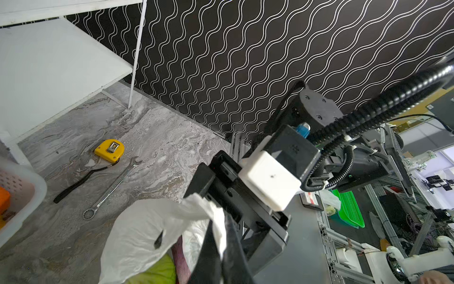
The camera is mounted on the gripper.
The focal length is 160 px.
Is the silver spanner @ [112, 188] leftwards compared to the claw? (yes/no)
Yes
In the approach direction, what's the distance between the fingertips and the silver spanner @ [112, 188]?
9.6in more.
